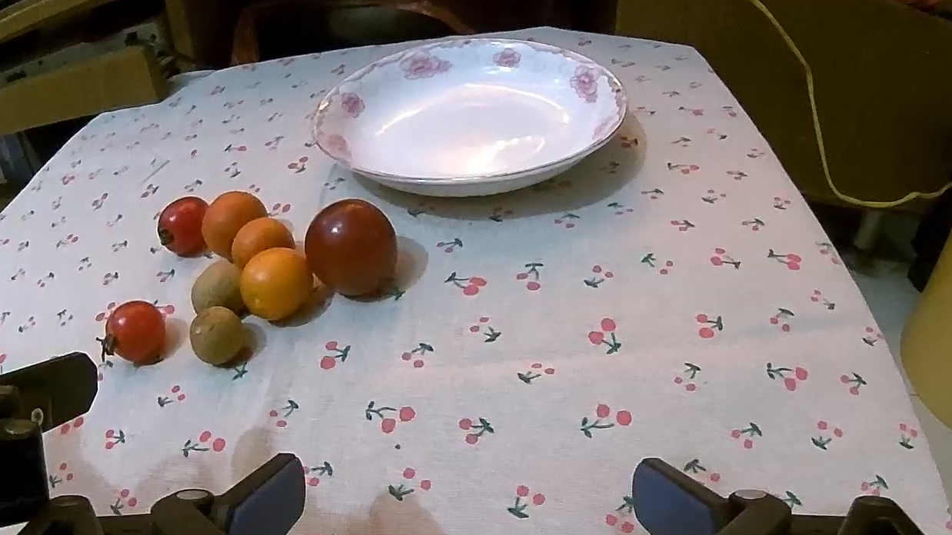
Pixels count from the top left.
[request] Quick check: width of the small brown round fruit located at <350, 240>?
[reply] Around 3.9 cm across.
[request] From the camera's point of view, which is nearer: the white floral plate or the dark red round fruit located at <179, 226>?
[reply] The dark red round fruit is the nearer one.
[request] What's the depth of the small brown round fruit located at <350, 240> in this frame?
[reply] I'd estimate 23.1 cm.
